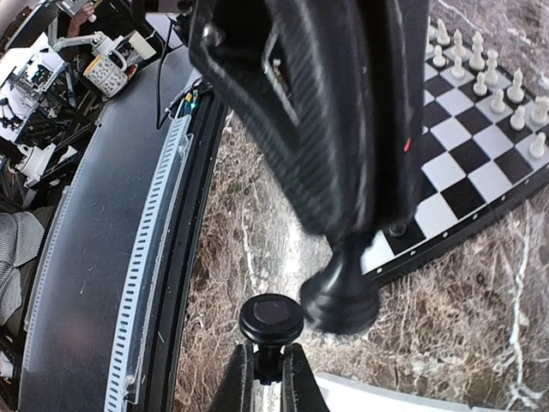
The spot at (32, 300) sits 51.7 centimeters from the camera.
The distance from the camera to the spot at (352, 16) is 4.1 centimeters.
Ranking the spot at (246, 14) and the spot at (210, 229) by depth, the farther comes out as the spot at (210, 229).
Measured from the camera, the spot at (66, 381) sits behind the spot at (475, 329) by 17.4 centimeters.
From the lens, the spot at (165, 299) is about 33.5 centimeters away.
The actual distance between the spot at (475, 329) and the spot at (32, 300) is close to 80.5 centimeters.
